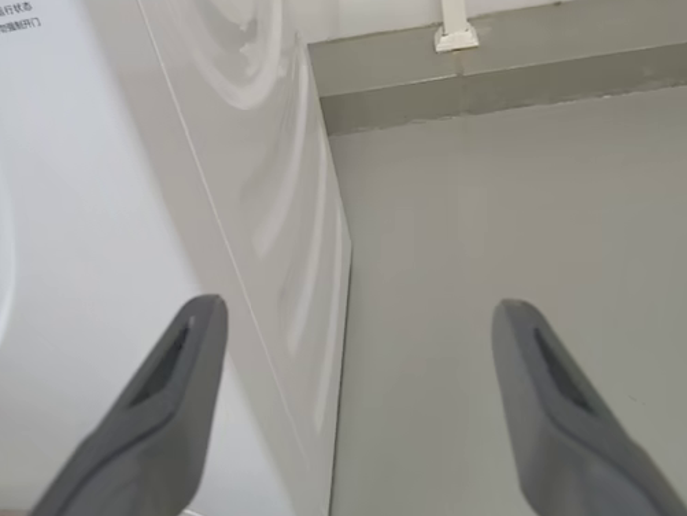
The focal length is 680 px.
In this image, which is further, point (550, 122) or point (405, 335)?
point (550, 122)

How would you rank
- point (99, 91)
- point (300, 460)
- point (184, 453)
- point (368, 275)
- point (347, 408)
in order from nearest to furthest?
point (184, 453) < point (99, 91) < point (300, 460) < point (347, 408) < point (368, 275)

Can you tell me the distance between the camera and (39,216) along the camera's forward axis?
32.2 centimetres

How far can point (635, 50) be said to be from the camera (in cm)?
98.2

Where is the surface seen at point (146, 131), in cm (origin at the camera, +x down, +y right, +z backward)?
(-5.7, -8.8, -30.1)

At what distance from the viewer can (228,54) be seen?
0.415 metres

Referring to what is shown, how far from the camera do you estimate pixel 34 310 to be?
1.184 ft

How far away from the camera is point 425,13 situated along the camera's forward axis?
111.7 centimetres

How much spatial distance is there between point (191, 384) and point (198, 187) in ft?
0.907

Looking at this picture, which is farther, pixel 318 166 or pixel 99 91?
pixel 318 166

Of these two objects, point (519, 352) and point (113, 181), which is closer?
point (519, 352)

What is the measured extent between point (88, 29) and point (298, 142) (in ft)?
1.124

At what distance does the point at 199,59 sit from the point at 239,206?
3.62 inches

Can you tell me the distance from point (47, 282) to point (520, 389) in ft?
1.001

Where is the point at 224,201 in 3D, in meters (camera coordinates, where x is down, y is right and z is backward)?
(-0.033, -0.068, -0.390)

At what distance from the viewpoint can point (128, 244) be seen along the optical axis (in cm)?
32.9

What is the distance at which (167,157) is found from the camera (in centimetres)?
32.2

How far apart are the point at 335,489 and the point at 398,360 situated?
15.0cm

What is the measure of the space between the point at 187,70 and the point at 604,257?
1.817 feet

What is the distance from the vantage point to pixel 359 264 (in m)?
0.829

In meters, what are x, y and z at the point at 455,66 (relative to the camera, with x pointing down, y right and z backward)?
(-0.296, 0.174, -1.040)

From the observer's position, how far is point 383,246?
2.777 ft

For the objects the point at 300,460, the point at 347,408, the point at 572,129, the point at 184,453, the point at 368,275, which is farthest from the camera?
the point at 572,129
